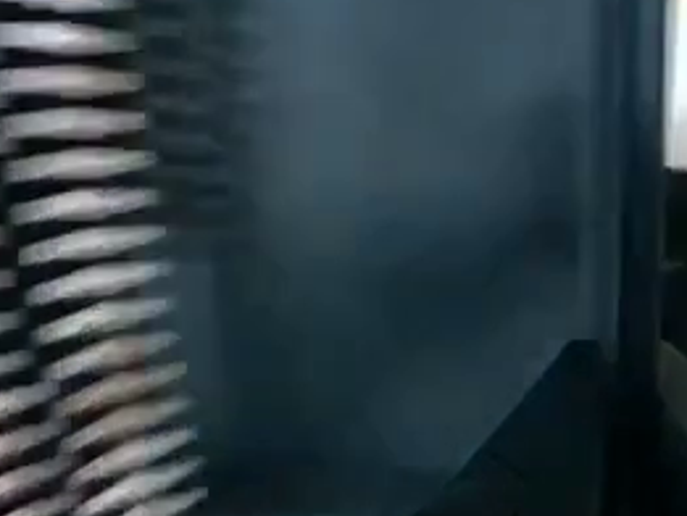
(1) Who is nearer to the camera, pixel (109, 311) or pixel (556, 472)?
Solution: Pixel (556, 472)
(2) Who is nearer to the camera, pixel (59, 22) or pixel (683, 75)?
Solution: Pixel (59, 22)
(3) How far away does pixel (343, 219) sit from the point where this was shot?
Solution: Around 16.5 cm
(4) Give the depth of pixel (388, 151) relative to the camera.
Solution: Around 15.9 cm
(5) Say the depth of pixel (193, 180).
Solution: Around 17.4 cm
